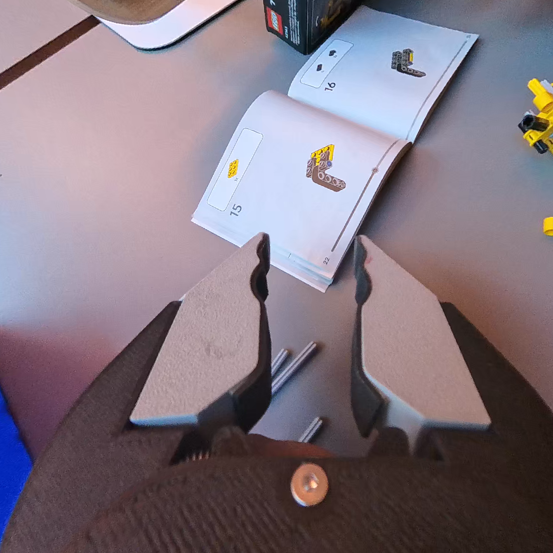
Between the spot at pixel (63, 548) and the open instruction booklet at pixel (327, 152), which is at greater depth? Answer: The open instruction booklet at pixel (327, 152)
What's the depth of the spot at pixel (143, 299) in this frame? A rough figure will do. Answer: 196 millimeters
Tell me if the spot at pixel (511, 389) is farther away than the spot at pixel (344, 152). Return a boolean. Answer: False
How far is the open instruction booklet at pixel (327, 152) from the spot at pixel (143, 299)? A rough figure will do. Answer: 138 millimeters
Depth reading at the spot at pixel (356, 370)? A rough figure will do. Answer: 72 millimeters
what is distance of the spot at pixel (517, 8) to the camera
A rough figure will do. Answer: 223 millimeters
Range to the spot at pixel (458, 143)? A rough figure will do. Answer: 191 millimeters
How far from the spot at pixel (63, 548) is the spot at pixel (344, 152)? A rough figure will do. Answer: 181 millimeters
